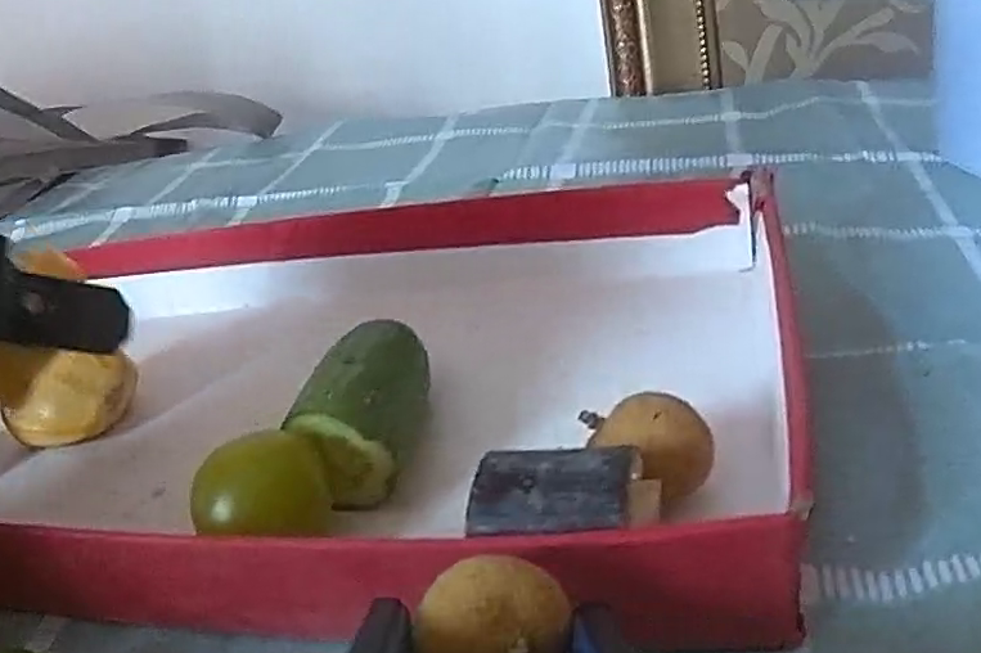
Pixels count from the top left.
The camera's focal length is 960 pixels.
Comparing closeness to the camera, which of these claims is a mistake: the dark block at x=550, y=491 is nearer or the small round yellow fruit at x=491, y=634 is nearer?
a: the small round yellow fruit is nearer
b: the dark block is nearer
b
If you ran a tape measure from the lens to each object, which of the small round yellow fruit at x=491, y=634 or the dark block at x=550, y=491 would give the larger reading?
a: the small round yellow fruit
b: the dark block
b
